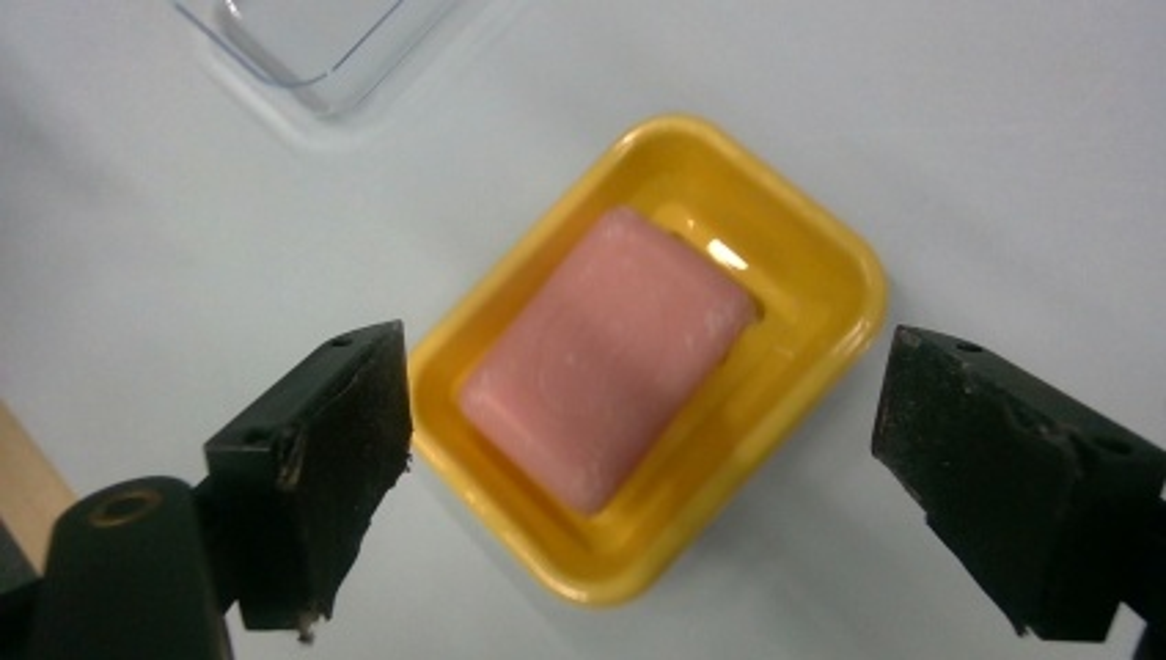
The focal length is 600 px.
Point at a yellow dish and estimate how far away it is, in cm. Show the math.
Position in the image: (812, 281)
Edges: (481, 518), (799, 191)
Span in the image = √((799 - 481)² + (518 - 191)²) = 456 px
Real span ≈ 12.6 cm
Depth = focal length · real span / span in the image = 600 · 12.6 / 456 = 16.6 cm
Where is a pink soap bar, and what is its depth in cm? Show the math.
Position in the image: (606, 361)
Edges: (517, 463), (692, 248)
Span in the image = √((692 - 517)² + (463 - 248)²) = 277 px
Real span ≈ 7.6 cm
Depth = focal length · real span / span in the image = 600 · 7.6 / 277 = 16.5 cm
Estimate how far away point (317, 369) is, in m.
0.079
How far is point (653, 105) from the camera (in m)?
0.218
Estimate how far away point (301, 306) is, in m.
0.220
